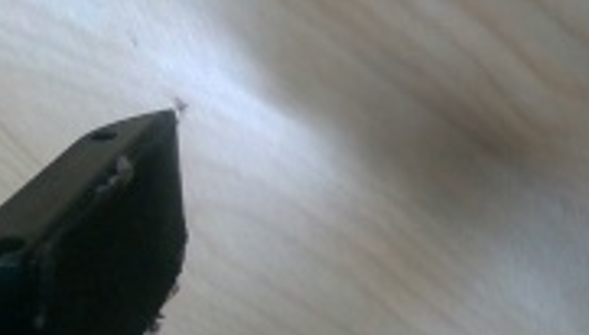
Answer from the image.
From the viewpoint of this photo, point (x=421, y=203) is 0.142 m away.
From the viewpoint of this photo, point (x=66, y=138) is 0.149 m away.
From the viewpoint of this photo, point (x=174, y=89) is 0.142 m away.
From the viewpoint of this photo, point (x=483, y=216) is 0.141 m away.
